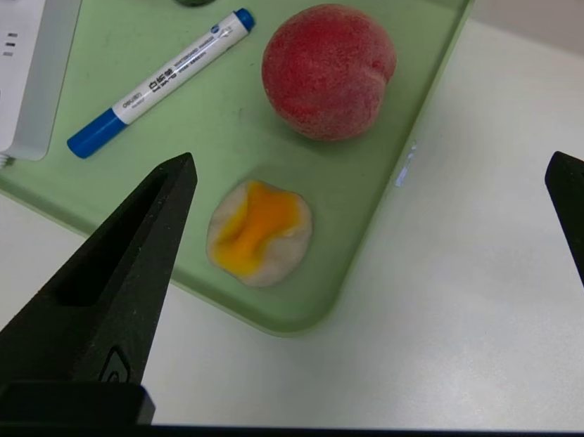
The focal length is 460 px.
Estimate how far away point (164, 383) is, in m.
0.282
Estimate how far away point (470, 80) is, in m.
0.281
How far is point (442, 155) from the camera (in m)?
0.277
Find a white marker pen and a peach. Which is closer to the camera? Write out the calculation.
White marker pen: at (228, 31), depth ≈ 28.8 cm
Peach: at (328, 67), depth ≈ 21.7 cm
Compare the depths: 21.7 < 28.8
Answer: peach
